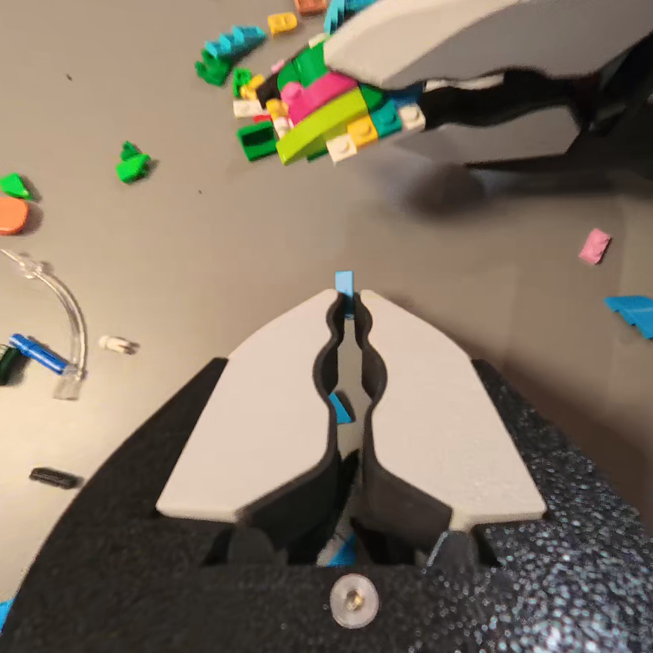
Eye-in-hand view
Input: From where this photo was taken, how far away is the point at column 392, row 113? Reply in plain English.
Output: Maybe 12.3 cm.
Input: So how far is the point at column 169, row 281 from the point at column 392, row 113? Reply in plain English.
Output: The distance is about 11.2 cm.
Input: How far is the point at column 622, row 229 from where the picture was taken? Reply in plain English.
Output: About 18.5 cm from the camera.
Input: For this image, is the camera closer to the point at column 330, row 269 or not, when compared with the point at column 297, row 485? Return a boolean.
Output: False
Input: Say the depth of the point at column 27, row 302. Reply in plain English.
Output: The depth is 17.2 cm.
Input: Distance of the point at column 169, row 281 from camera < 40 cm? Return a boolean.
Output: True
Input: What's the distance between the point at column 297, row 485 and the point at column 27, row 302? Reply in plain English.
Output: Around 16.1 cm.
